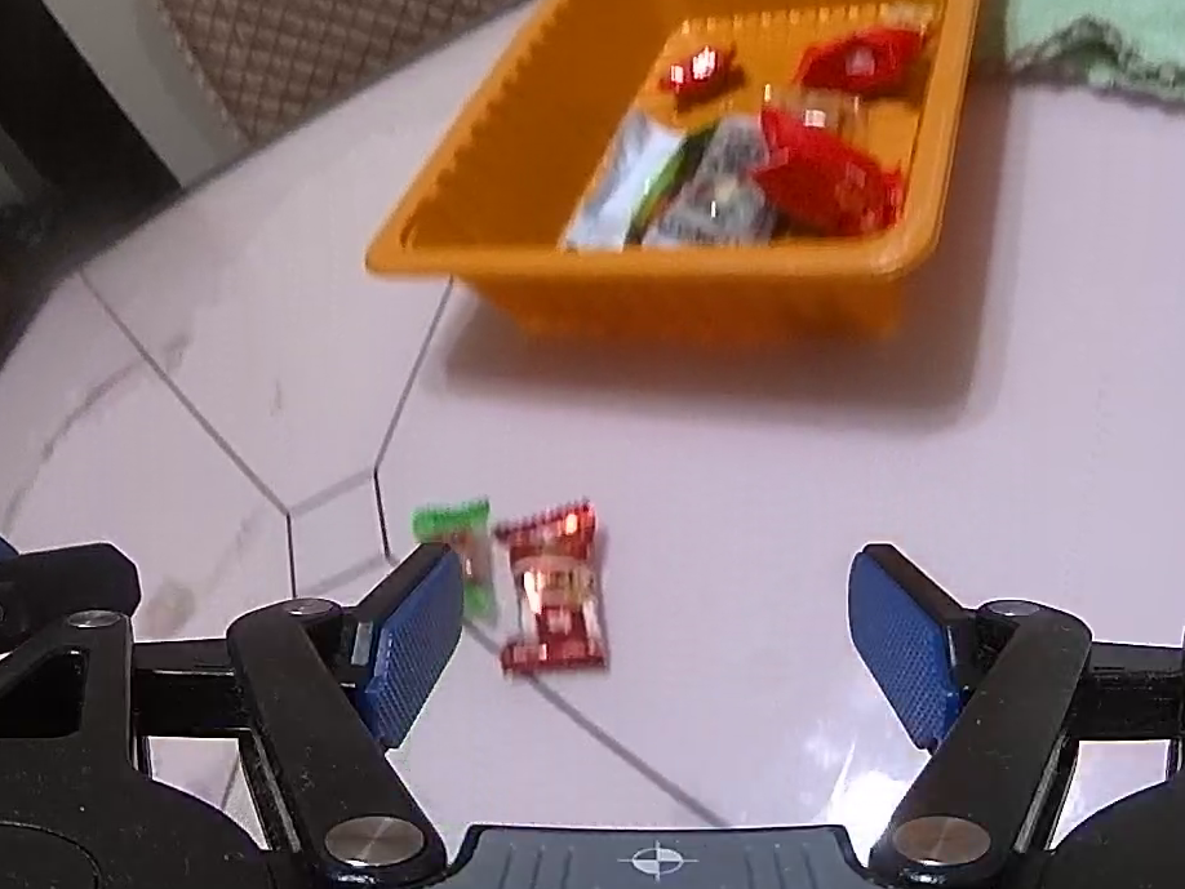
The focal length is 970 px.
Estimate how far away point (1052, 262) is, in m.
0.328
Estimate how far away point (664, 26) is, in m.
0.511
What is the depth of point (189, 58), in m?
1.099
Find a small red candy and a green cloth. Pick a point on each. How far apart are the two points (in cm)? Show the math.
Small red candy: at (820, 181), depth: about 34.5 cm
Green cloth: at (1106, 7), depth: about 36.9 cm
Difference in the image plane: about 16.0 cm
Depth difference = 36.9 - 34.5 = 2.4 cm
Distance = sqrt(difference in the image plane^2 + depth difference^2) = sqrt(16.0^2 + 2.4^2) = 16.2 cm
